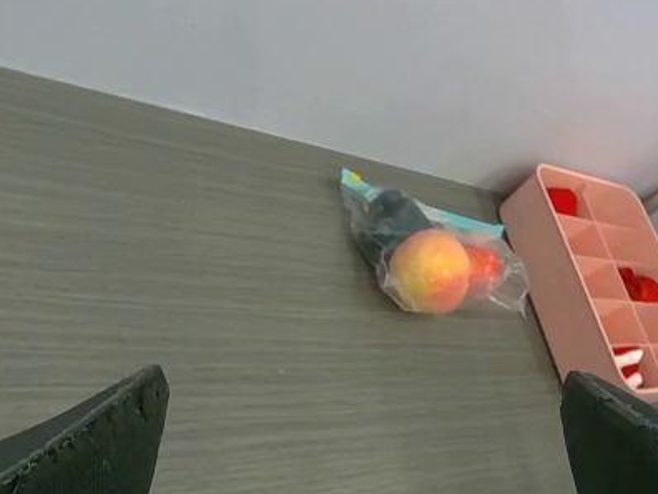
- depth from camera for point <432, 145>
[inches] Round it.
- 30 inches
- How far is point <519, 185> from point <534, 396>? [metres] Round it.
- 0.30 metres
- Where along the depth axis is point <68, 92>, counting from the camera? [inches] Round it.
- 23 inches
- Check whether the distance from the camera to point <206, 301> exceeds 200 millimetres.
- yes
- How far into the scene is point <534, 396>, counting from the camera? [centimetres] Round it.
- 70 centimetres
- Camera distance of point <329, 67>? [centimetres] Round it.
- 63 centimetres
